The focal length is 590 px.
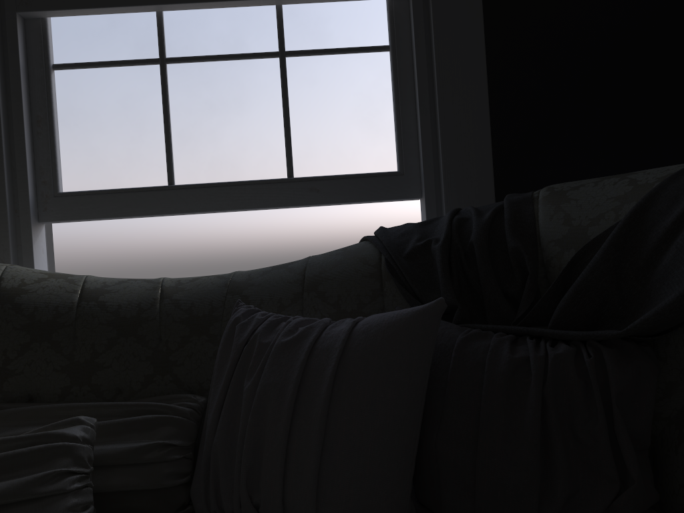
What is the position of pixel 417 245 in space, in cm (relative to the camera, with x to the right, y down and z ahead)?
(19, -6, 150)

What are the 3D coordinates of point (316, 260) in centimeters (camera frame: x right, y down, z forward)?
(-7, -2, 162)

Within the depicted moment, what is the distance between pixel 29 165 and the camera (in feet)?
6.73

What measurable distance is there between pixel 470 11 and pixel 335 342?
4.70 ft

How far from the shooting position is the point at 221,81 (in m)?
2.13

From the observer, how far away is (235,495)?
1.13 meters

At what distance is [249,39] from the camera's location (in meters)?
2.13

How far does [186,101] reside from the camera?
2129mm

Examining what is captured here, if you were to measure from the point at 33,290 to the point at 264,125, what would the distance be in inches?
38.6

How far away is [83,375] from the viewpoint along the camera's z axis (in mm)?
1440

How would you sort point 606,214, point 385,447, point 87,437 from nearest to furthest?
point 385,447 < point 87,437 < point 606,214

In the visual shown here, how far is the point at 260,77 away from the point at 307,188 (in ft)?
1.44

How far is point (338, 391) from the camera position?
1.11m

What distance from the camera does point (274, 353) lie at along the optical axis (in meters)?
1.20

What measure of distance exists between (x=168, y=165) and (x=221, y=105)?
0.29m

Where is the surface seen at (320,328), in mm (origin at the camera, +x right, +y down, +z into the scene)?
(-43, 123, 1218)

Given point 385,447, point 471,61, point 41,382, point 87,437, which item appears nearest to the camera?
point 385,447

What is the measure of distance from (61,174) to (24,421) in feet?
3.54

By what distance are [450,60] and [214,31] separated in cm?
85

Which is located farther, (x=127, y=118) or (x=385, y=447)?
(x=127, y=118)

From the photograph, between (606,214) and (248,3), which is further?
(248,3)

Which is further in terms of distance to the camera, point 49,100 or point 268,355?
point 49,100

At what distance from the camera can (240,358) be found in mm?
1265
